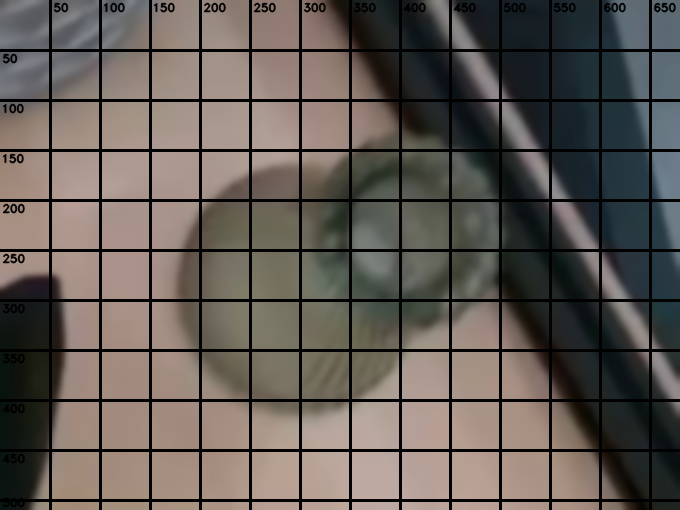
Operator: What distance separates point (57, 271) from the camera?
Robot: Approximately 25.3 centimetres
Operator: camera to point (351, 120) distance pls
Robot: Approximately 28.5 centimetres
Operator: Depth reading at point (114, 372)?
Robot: Approximately 25.4 centimetres
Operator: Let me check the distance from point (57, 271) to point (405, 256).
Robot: Approximately 10.6 centimetres
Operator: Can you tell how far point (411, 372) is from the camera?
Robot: Approximately 27.7 centimetres
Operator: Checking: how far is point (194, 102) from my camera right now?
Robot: Approximately 27.2 centimetres
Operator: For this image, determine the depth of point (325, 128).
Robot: Approximately 28.2 centimetres
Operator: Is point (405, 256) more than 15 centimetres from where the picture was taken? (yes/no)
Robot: Yes
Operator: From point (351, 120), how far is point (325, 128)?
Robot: Approximately 0.9 centimetres
